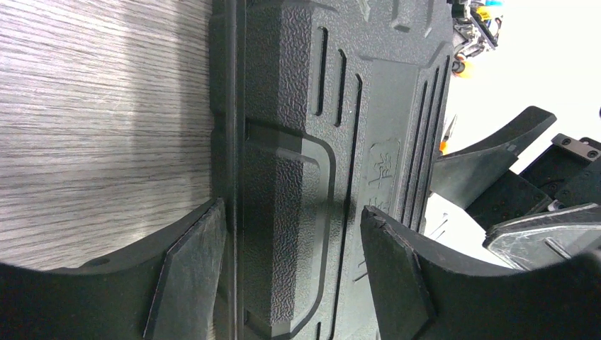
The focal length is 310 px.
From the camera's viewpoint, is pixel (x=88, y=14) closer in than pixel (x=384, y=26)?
Yes

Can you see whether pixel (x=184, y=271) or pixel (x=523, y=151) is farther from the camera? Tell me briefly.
Pixel (x=523, y=151), I'd say.

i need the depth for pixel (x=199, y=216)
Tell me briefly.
Roughly 11.5cm.

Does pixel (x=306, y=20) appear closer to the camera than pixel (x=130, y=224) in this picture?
Yes

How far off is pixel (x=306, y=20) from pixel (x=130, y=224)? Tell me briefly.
11.4cm or so.

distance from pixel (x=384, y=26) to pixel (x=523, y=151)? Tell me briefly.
Roughly 20.2cm.

